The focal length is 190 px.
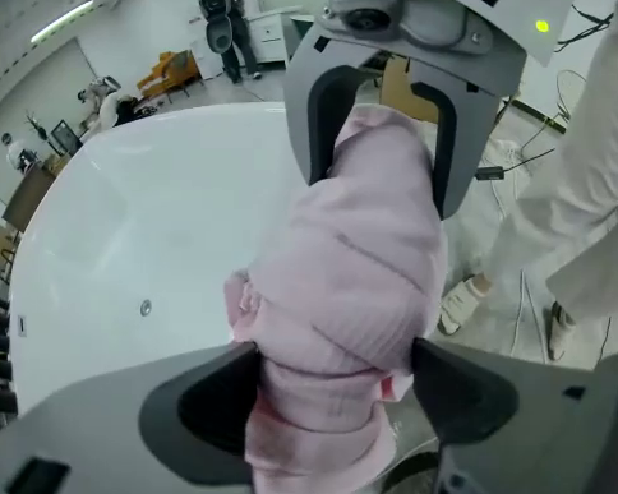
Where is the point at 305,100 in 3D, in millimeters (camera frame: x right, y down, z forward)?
(-5, -92, 105)

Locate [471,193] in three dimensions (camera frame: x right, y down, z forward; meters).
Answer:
(0.847, -0.293, 0.784)

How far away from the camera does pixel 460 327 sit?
513 mm

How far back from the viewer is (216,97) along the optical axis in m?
2.02

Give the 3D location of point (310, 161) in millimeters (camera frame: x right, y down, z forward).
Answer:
(0, -61, 132)

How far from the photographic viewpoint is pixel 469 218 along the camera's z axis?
2.420 ft

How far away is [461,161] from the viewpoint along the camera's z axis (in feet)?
0.28

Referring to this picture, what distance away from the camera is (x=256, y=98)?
1.75m

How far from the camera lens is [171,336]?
586mm

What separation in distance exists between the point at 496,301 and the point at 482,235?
0.32 m

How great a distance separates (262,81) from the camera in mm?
1970

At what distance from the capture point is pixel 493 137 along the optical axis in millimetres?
925

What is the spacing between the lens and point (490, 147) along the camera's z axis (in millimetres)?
894
